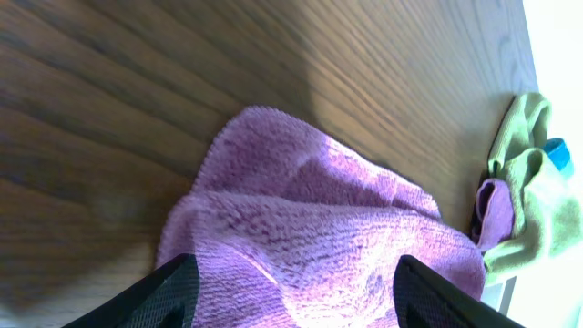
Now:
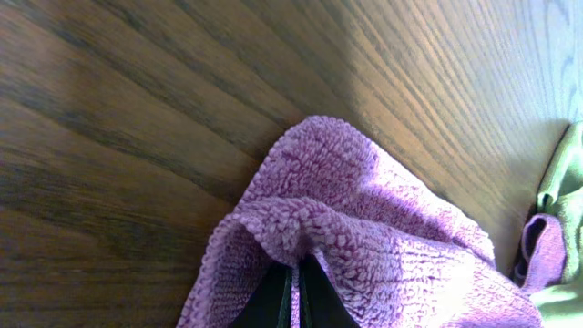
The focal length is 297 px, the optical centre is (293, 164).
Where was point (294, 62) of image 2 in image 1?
[231, 66]
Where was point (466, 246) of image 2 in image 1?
[411, 208]
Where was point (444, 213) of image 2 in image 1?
[382, 178]
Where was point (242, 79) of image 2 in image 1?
[189, 83]
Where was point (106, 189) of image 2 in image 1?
[92, 171]
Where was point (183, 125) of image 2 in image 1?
[145, 121]
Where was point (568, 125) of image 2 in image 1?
[513, 97]
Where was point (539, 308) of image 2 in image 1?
[493, 262]
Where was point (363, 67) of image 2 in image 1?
[292, 64]
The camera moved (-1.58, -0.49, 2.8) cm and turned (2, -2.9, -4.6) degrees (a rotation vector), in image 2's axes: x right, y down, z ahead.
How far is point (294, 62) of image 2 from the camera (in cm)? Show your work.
Match in image 1: (231, 66)
Lens distortion: small
With the camera's turn undone = (231, 66) rotated by (-2, 2.9, 4.6) degrees = (255, 74)
Disparity in x = 255 − 294 = -39 px
Pixels from centre = 255 − 293 = -38 px
Depth = (focal length × move right − pixels from centre × move ahead) / disparity = (297 × (-1.58) − (-38) × 2.8) / (-39) = (-469.26 − (-106.4)) / (-39) = -362.86 / (-39) = 9.3 cm
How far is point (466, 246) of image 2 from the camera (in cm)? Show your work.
Match in image 1: (411, 208)
Lens distortion: small
With the camera's turn undone = (411, 208) rotated by (-2, 2.9, 4.6) degrees = (425, 230)
Disparity in x = 425 − 466 = -41 px
Pixels from centre = 425 − 293 = 132 px
Depth = (focal length × move right − pixels from centre × move ahead) / disparity = (297 × (-1.58) − 132 × 2.8) / (-41) = (-469.26 − 369.6) / (-41) = -838.86 / (-41) = 20.5 cm
